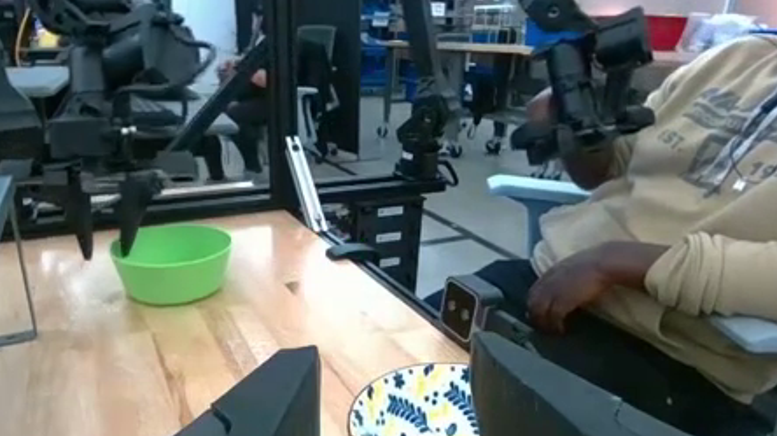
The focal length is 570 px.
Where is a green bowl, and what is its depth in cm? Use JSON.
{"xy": [170, 268], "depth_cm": 51.7}
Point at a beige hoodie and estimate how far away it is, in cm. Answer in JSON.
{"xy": [749, 184], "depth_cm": 55.6}
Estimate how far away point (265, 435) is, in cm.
6.7
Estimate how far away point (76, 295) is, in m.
0.547
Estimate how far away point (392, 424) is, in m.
0.328
